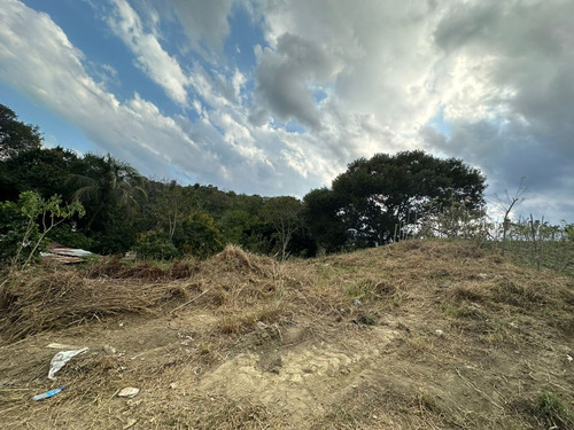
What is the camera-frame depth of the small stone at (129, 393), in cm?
161.1
